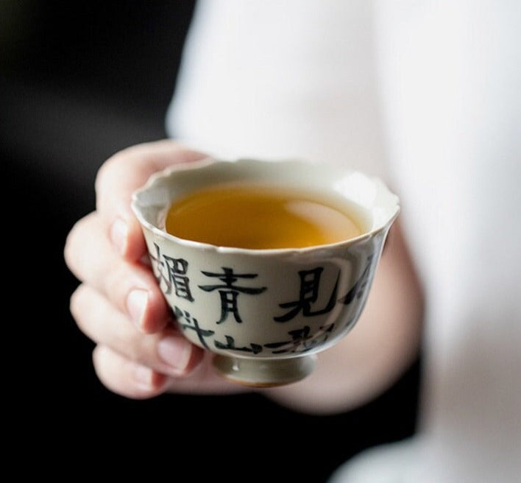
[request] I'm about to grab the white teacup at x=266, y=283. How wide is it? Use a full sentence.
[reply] The true width of the white teacup at x=266, y=283 is 5.8 cm.
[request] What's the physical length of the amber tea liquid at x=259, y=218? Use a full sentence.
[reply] The span of the amber tea liquid at x=259, y=218 along its longest direction is 5.4 cm.
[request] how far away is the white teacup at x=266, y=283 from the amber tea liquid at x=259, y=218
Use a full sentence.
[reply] The distance from the amber tea liquid at x=259, y=218 to the white teacup at x=266, y=283 is 3.5 cm.
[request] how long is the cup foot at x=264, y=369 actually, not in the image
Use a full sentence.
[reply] Tip to tip, the cup foot at x=264, y=369 measures about 2.8 cm.
